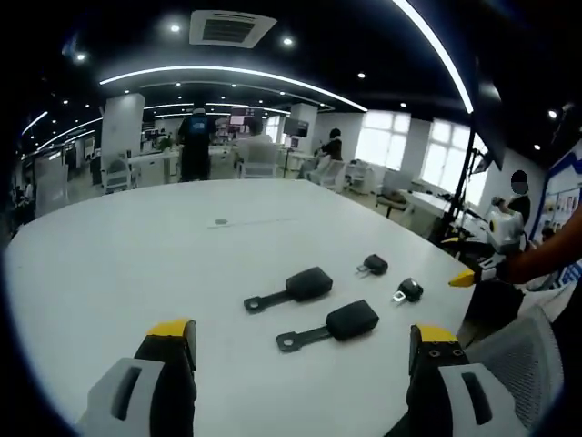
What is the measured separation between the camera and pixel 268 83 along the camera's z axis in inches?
149.30

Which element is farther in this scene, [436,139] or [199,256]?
[436,139]

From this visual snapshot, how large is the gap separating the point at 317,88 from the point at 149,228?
5136mm

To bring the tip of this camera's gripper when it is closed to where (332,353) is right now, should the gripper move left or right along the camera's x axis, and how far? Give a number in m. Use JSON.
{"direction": "right", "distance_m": 0.043}

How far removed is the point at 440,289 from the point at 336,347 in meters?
0.338

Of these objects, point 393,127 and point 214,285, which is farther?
point 393,127

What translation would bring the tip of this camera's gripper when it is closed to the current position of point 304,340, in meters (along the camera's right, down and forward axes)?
(0.004, 0.087, 0.128)

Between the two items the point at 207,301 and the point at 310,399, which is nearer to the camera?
the point at 310,399

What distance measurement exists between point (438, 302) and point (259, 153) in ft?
8.138

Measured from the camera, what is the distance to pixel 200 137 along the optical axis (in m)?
2.050

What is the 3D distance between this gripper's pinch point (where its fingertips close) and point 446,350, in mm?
87

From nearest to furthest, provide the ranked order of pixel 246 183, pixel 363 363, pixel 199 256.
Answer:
1. pixel 363 363
2. pixel 199 256
3. pixel 246 183

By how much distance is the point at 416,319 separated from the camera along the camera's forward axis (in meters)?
0.297

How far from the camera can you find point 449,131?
3014mm

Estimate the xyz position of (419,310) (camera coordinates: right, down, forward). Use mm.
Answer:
(245, 153, 317)

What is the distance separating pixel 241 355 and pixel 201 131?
2653 mm

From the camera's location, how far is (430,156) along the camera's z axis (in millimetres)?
3569

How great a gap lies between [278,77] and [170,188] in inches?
169.85

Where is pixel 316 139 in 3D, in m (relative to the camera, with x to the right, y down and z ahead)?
(0.637, -3.440, 6.321)

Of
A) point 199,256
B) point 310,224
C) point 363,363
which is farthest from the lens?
point 310,224

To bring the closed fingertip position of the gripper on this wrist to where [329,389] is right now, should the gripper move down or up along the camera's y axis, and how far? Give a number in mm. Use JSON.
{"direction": "down", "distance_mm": 130}

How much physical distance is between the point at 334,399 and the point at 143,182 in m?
3.020

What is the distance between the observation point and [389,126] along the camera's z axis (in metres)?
4.244

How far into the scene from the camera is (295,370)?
0.662 ft

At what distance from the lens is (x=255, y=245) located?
45.8cm

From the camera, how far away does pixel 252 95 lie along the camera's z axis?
4.564 m

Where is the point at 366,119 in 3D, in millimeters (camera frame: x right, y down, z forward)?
(2017, -3453, 4763)
